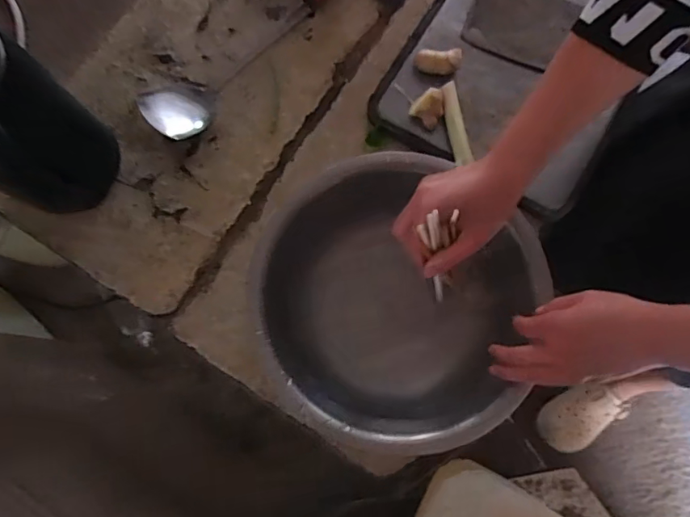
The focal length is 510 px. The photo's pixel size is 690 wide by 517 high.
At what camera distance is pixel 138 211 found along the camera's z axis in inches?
27.43

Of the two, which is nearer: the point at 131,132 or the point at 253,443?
the point at 131,132

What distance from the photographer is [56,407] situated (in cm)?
99.3

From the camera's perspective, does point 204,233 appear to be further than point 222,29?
No

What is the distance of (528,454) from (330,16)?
95.2 centimetres

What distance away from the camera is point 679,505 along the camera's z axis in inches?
43.42

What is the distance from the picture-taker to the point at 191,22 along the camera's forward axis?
77.0 cm

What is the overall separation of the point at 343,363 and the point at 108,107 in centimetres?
49.9

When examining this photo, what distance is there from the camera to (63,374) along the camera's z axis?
3.393 feet

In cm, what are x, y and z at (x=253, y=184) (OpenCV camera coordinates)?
(-12.5, -10.1, 70.2)

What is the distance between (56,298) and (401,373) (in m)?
0.89

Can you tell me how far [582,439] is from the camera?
1058 mm

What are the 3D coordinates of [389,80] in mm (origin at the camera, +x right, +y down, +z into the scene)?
(62, -250, 720)

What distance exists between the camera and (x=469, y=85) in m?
0.71

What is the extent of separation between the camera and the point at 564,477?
1.08 meters

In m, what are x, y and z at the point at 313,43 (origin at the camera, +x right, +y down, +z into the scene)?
(-0.046, -0.317, 0.755)

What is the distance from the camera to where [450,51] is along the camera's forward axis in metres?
0.70

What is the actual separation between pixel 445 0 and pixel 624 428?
97.8 centimetres

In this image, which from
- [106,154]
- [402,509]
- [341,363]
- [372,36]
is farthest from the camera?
[402,509]

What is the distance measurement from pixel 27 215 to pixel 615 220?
75.4cm

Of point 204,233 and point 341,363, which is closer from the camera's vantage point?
point 341,363

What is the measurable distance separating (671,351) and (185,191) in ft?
1.92

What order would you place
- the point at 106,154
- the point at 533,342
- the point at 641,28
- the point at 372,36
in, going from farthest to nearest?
the point at 372,36 → the point at 106,154 → the point at 533,342 → the point at 641,28
